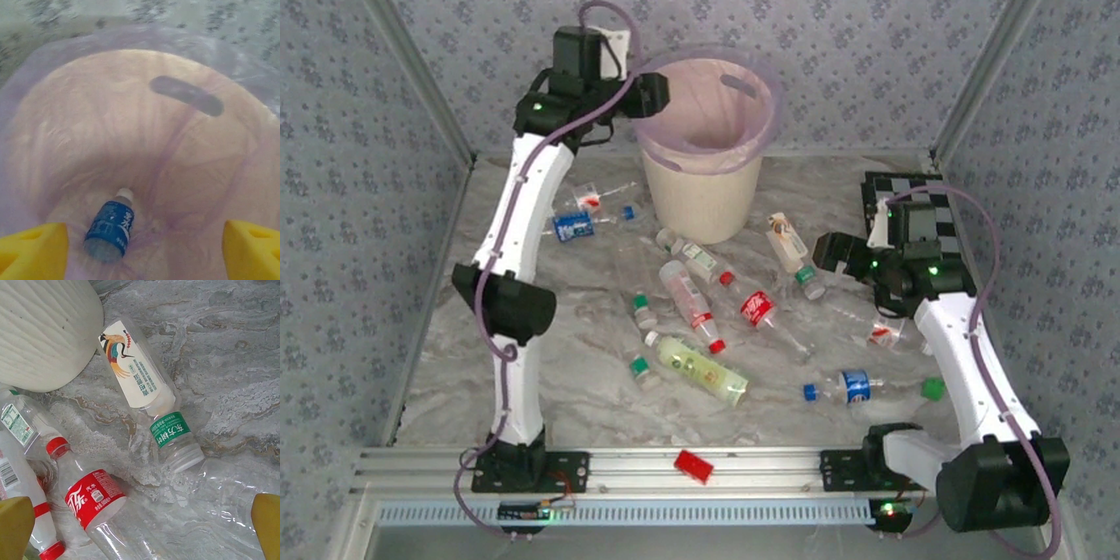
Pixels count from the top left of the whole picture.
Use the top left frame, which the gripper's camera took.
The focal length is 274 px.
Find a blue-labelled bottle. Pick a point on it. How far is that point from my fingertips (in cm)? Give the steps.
Where the fingertips would meet: at (143, 236), depth: about 9.3 cm
Blue-labelled bottle: at (110, 229), depth: about 39.5 cm
Forward = object depth - fingertip depth = 39.5 - 9.3 = 30.2 cm
Right of the fingertips: about -4.4 cm
Down from the fingertips: about 10.4 cm
Total distance = sqrt(forward^2 + right^2 + down^2) = sqrt(30.2^2 + (-4.4)^2 + 10.4^2) = 32.2 cm
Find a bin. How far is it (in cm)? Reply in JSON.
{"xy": [47, 147], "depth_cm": 26.5}
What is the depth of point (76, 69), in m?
0.231
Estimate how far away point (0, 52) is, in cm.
29.0
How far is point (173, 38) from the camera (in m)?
0.268
